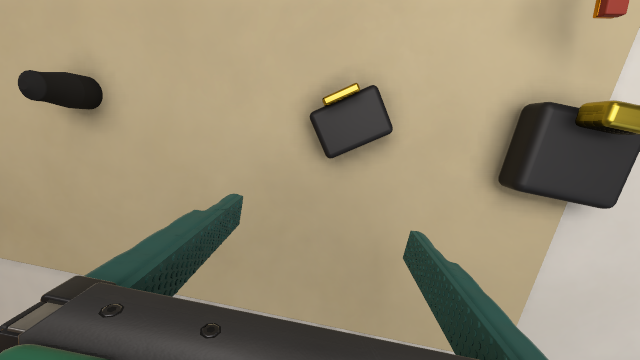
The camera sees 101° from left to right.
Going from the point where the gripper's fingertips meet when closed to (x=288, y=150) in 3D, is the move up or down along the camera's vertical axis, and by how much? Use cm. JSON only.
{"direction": "up", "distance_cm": 8.1}

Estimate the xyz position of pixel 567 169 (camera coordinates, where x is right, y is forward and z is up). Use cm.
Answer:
(31.9, 34.4, 1.4)

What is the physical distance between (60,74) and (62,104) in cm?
3.8

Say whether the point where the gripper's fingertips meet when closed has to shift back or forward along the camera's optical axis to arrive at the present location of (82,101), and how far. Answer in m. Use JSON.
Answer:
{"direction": "forward", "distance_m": 0.165}

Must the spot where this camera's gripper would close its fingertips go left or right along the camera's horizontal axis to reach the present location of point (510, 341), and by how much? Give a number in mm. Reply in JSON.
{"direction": "right", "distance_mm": 67}

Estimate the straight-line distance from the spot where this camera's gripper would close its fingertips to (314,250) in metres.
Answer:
0.24

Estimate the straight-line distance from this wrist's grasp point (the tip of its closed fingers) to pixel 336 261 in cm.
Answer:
25.2

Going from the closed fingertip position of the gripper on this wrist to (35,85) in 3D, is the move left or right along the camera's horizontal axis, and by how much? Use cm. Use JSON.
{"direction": "left", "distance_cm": 34.3}

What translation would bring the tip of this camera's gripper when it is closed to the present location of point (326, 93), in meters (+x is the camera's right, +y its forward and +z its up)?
(0.006, 0.180, 0.161)

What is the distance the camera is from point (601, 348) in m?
0.46

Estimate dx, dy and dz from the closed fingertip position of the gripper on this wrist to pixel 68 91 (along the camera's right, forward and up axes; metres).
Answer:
(-0.333, 0.144, 0.152)

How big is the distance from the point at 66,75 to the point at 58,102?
0.04m

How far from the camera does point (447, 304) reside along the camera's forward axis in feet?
0.44

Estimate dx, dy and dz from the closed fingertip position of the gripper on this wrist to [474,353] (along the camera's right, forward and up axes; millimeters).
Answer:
(59, -98, -33)

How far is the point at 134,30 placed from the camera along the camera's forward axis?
37.8cm

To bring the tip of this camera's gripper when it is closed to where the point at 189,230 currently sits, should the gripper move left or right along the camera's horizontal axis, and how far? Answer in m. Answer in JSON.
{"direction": "left", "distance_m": 0.067}

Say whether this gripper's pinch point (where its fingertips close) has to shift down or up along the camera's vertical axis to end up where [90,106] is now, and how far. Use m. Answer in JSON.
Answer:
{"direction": "up", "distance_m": 0.144}

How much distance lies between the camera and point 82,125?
0.41 meters

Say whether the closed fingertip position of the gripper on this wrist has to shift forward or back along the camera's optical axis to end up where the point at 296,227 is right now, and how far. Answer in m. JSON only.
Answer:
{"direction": "forward", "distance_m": 0.222}

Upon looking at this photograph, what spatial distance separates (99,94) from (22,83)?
0.272 ft
